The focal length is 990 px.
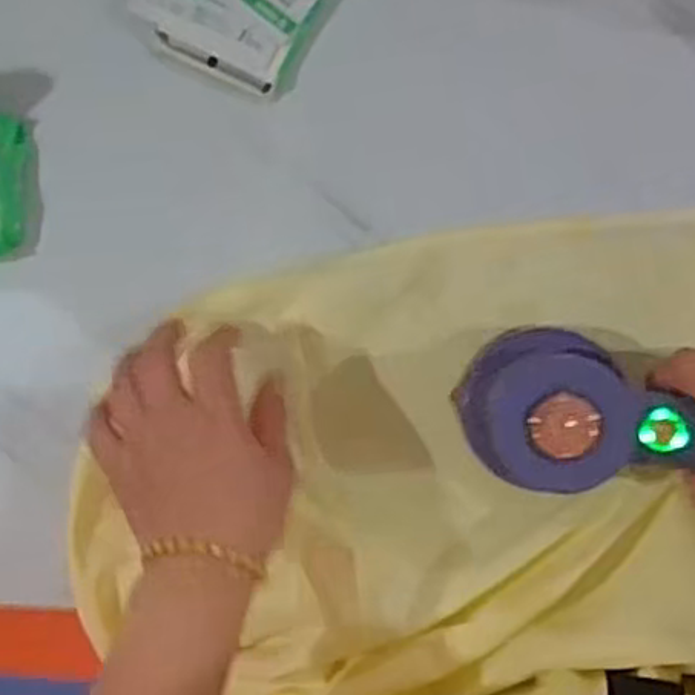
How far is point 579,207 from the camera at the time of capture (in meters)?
0.569

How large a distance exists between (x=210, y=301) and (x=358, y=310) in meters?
0.084

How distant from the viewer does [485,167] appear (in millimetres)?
564

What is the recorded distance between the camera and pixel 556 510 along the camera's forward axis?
545 millimetres

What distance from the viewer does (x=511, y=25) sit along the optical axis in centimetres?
54.9

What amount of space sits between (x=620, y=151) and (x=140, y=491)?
31.9 cm

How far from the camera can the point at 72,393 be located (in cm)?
59.3

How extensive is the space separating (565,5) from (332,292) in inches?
7.82

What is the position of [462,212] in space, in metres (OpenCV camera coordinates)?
(0.064, -0.076, 0.567)

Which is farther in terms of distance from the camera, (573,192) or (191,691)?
(573,192)

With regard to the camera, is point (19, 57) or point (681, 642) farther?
point (19, 57)

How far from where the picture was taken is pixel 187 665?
0.421 m

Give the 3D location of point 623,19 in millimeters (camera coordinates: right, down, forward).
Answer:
(147, -176, 548)

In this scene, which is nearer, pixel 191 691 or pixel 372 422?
pixel 191 691

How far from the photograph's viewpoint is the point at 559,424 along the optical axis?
1.529 feet

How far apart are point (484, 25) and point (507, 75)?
0.098 ft

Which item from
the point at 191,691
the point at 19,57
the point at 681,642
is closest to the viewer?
the point at 191,691

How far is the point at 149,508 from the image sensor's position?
485mm

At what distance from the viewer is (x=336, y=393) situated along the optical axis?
55.9 cm

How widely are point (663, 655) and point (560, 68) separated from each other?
1.033 feet

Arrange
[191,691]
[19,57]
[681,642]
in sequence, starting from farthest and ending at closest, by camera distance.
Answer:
[19,57]
[681,642]
[191,691]

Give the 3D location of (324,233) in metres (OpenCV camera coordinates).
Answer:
(-0.014, -0.065, 0.569)

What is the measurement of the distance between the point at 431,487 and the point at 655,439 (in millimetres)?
131
